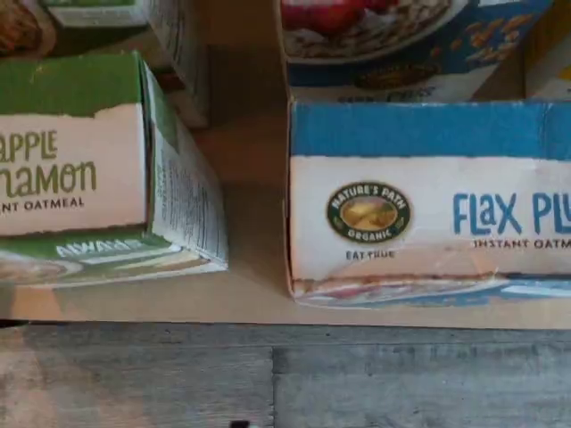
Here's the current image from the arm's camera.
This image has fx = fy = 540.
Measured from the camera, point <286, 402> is 443 mm away.
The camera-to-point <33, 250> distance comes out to 181 mm.
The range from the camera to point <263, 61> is 392 mm.
